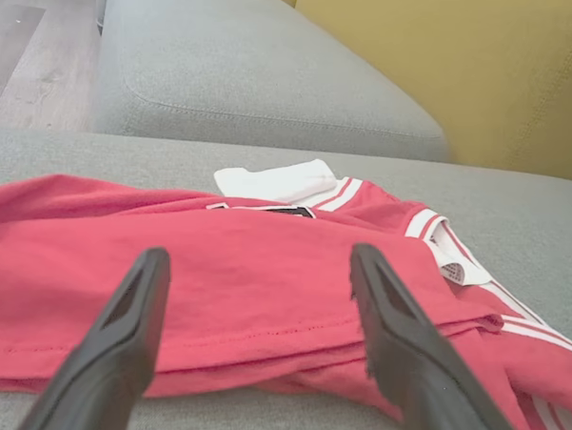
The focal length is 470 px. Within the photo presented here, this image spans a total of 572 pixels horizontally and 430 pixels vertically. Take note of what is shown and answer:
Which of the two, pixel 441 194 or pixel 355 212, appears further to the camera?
pixel 441 194

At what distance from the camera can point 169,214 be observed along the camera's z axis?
0.251 meters

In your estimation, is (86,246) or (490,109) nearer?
(86,246)

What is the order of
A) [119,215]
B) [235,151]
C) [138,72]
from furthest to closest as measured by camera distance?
[138,72] > [235,151] > [119,215]

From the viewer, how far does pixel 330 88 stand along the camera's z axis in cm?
76.8

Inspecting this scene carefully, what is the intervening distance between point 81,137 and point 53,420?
381mm

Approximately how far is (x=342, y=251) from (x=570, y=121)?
641 millimetres

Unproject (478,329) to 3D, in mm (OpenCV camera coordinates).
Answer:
(99, 59, 247)

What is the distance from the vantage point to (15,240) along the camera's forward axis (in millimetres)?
220

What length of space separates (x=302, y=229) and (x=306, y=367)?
0.084 m

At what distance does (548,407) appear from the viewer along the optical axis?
232mm

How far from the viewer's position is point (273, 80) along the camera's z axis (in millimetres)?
725

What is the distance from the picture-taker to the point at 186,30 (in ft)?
2.716

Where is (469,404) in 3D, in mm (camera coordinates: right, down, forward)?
(26, 27, 68)

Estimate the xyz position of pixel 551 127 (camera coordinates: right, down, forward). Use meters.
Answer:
(0.411, -0.136, 0.743)

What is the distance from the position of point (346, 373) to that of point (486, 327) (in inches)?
3.47

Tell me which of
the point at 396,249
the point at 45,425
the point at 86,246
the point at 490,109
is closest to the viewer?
the point at 45,425

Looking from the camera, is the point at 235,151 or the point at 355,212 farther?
the point at 235,151

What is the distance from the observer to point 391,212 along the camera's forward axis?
0.350m

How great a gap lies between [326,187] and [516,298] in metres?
0.152

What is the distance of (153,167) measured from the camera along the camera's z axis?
1.228 ft

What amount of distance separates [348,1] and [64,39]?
1.145 metres

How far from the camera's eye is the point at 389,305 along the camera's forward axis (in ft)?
0.285
